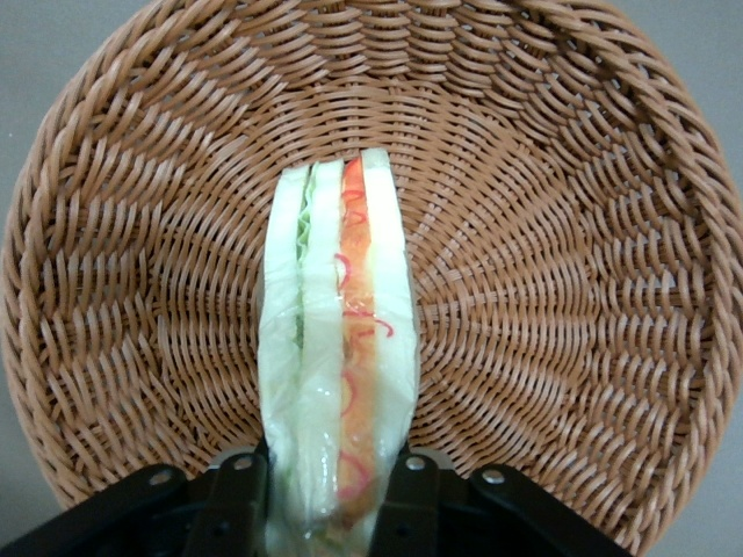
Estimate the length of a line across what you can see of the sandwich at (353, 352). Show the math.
Physical span: about 5.0 cm
Endpoints: (258, 352), (418, 352)
Apparent span = 418 - 258 = 160 px
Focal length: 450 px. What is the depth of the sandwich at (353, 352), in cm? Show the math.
Depth = focal length * physical span / apparent span = 450 * 5.0 / 160 = 14.1 cm
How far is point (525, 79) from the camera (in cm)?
18.8
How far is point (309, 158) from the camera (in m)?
0.205
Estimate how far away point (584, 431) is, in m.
0.219
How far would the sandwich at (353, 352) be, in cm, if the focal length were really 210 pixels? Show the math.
Depth = focal length * physical span / apparent span = 210 * 5.0 / 160 = 6.6 cm
